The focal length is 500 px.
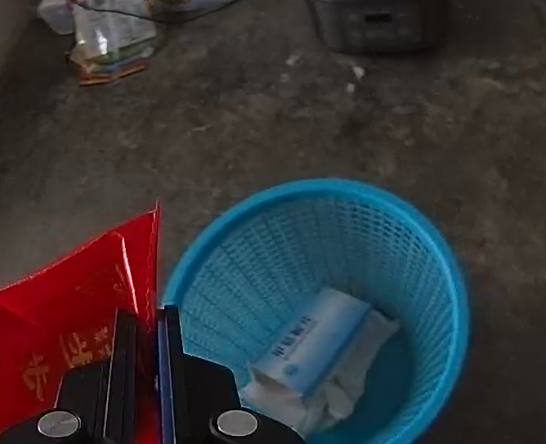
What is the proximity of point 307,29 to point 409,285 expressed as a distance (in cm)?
55.1

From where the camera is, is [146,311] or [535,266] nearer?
[146,311]

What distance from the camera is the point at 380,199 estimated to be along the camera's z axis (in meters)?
0.42

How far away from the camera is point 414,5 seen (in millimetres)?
652

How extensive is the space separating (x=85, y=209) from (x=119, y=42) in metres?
0.38

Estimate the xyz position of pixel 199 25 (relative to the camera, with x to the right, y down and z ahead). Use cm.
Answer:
(-13.4, -39.0, 93.7)

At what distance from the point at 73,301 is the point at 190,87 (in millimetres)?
789

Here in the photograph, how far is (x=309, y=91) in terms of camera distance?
0.78m

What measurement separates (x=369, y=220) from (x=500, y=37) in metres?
0.51

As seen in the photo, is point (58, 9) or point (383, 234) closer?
point (383, 234)

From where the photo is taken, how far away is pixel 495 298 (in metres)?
0.56

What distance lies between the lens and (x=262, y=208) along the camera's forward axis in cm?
45.8

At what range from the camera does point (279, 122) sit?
30.24 inches

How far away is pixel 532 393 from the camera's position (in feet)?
1.63

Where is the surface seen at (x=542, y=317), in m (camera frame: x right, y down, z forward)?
(0.329, 0.113, 0.532)

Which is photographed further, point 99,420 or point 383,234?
point 383,234

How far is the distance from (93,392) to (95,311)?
0.125 ft

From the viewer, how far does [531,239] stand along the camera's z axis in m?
0.58

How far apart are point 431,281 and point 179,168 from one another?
47.9 centimetres

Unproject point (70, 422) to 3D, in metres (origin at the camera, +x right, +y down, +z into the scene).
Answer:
(-0.031, 0.033, 0.071)

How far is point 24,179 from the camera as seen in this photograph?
86.4 centimetres

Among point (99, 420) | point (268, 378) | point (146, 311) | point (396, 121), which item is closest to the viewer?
point (99, 420)

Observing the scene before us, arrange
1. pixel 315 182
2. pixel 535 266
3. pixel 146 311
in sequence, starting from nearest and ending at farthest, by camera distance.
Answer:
pixel 146 311 < pixel 315 182 < pixel 535 266
